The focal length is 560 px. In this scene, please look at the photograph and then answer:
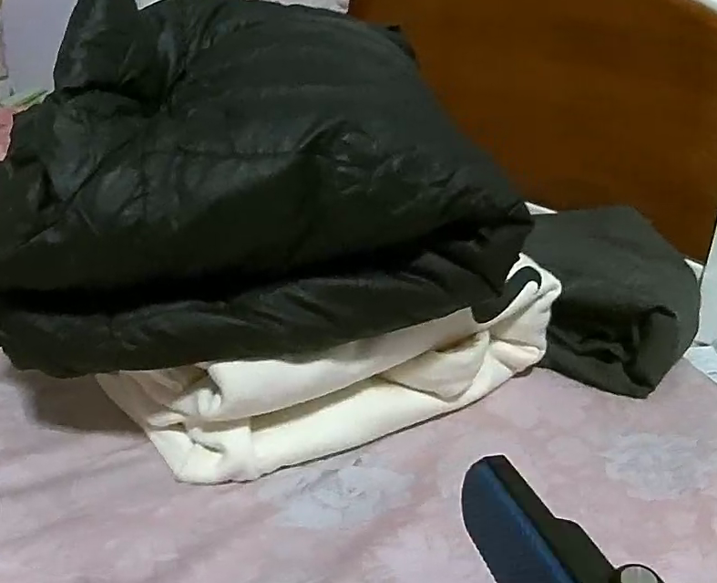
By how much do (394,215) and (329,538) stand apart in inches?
5.46

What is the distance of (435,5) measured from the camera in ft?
2.439

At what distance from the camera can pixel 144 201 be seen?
20.6cm

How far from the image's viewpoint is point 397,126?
0.230m

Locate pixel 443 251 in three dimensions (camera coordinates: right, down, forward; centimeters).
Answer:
(3.8, -1.8, 25.1)

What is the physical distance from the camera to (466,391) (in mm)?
330

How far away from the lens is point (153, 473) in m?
0.255

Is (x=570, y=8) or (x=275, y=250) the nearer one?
(x=275, y=250)

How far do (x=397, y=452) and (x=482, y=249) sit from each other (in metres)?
0.115

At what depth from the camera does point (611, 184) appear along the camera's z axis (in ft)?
2.077

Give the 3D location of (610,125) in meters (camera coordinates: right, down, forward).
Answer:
(0.317, -0.196, 0.617)

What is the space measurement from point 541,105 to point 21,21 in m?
1.183

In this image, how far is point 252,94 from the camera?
0.783 ft

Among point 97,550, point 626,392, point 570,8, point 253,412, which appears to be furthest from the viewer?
point 570,8

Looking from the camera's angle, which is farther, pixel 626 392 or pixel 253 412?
pixel 626 392

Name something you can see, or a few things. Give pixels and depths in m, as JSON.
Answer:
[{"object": "folded cream garment", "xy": [323, 402], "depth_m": 0.283}, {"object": "headboard", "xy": [551, 83], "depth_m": 0.657}]

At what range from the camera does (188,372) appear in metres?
0.258

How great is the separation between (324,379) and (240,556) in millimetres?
93
